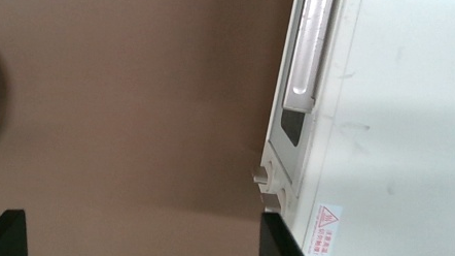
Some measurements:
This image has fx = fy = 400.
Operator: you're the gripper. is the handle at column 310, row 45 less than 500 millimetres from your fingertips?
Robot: yes
